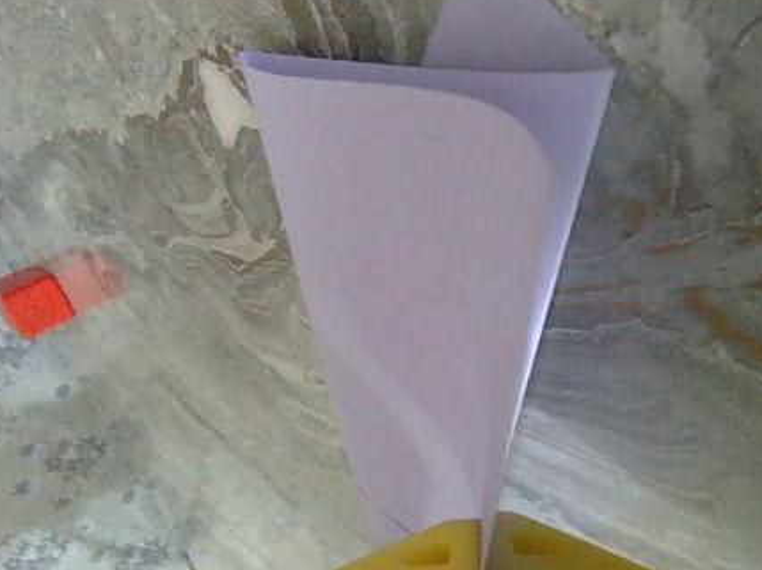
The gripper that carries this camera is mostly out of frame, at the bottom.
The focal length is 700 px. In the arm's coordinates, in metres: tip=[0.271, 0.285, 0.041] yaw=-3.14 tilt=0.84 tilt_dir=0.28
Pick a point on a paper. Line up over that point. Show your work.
Paper: at (428, 182)
Going straight down, the gripper lands at: (599, 446)
Error right in the picture ≈ -0.031 m
Error up in the picture ≈ 0.037 m
Picture right, in the arm's axes = (cos(yaw), sin(yaw)) = (cos(-3.14), sin(-3.14)) = (-1.000, -0.002)
Picture up, in the arm's axes = (-sin(yaw), cos(yaw)) = (0.002, -1.000)
Move = error right × picture right + error up × picture up = -0.031 × (-1.000, -0.002) + 0.037 × (0.002, -1.000) = (0.031, -0.037) m
Target = tip + move = (0.271, 0.285) + (0.031, -0.037) = (0.302, 0.248) m
Length of the move = √(0.031² + (-0.037)²) = 0.048 m
Already lined up (within 0.02 m)? 0.048 ≥ 0.02, so no
